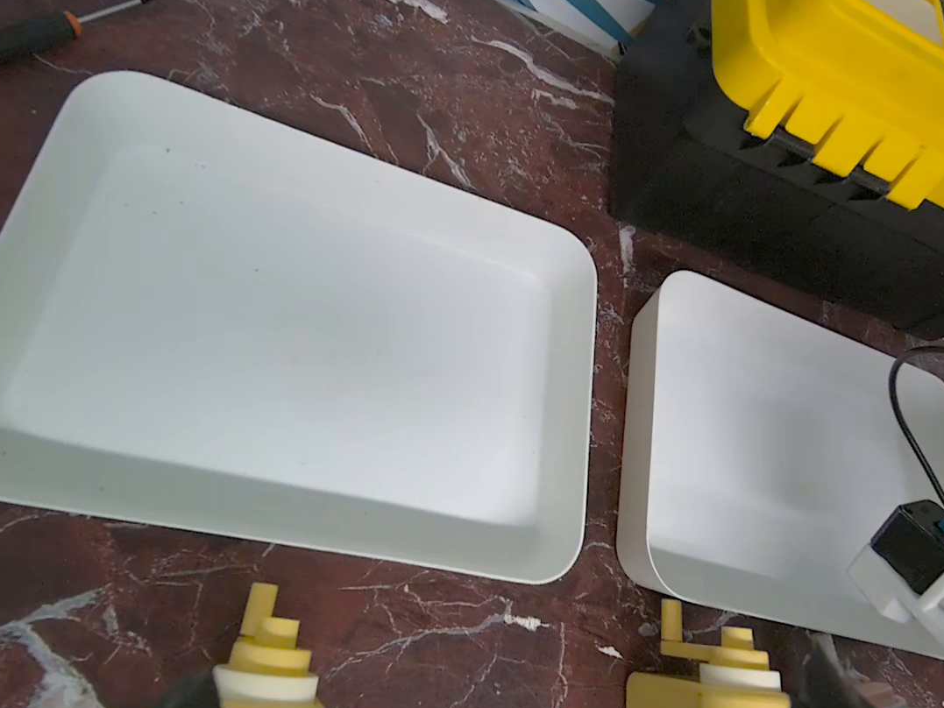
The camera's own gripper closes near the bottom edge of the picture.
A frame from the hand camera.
What is the distance that the fingertips are from the screwdriver @ (34,36)?
=> 14.5 inches
quick one: wrist camera frame, up or down for the fingers to point at the toolbox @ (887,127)
=> Up
Where along the depth axis is the toolbox, counting from the camera?
=> 11.9 inches
What's the lateral misalignment of the toolbox relative to the jaws?
=> Right: 7.7 inches
